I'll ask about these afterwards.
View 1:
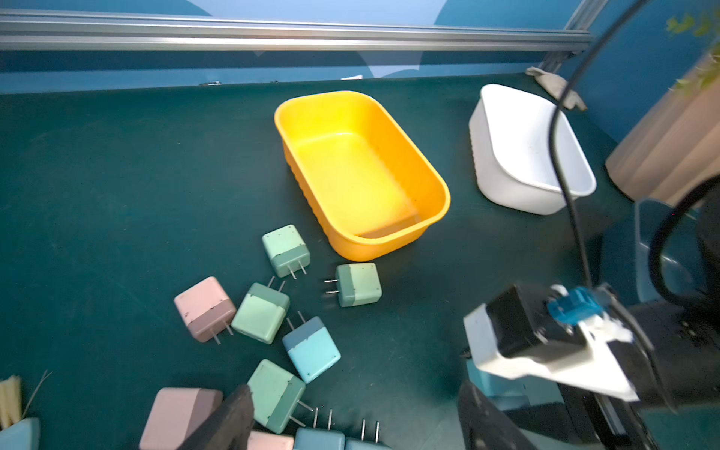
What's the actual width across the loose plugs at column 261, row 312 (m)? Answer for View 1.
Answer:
around 0.043 metres
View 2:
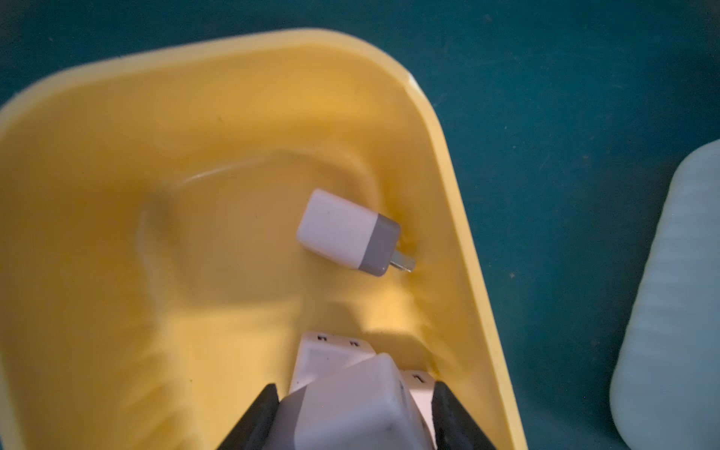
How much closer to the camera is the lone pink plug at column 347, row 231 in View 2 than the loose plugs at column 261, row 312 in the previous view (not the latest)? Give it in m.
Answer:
0.121 metres
